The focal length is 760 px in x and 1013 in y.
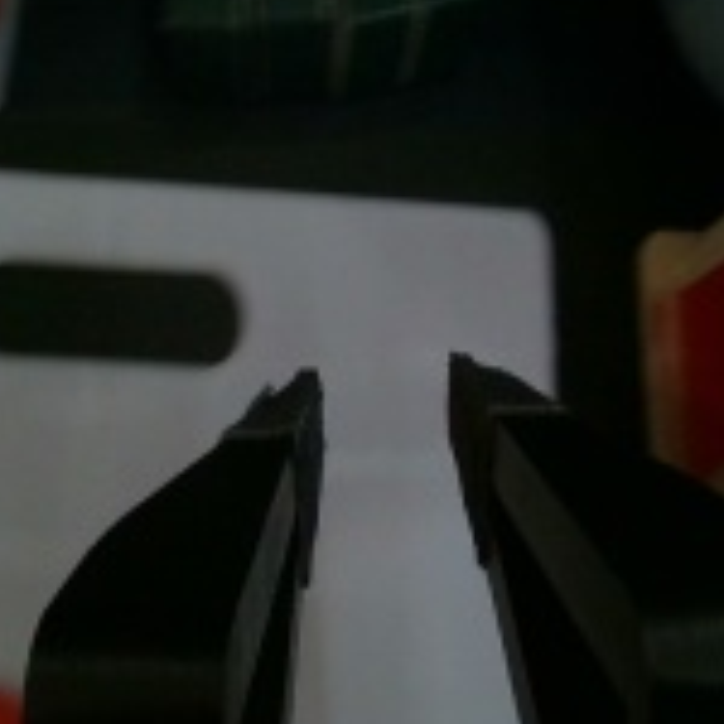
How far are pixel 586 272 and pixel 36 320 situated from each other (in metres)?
0.17

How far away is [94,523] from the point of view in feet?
0.69

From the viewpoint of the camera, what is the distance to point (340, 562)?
0.22 m

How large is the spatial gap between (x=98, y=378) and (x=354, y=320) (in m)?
0.08

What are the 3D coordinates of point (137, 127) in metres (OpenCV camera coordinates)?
(-0.071, -0.055, 0.233)

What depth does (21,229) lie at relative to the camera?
0.724 feet

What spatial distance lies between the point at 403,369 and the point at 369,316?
0.02 meters

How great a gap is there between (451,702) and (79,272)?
14.2cm

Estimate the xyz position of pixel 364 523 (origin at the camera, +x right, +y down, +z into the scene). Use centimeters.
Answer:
(0.1, 3.5, 22.0)

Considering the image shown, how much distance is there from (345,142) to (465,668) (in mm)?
125

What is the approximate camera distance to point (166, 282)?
8.80 inches

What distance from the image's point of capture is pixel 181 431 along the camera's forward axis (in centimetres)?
21.7

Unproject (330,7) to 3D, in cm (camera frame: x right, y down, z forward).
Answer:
(-0.9, -7.8, 21.7)

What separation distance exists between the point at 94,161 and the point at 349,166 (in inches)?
3.12

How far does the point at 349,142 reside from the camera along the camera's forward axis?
0.789 ft

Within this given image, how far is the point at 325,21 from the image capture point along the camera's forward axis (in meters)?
0.22

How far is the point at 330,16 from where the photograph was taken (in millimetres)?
216

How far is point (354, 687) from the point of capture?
0.21 meters
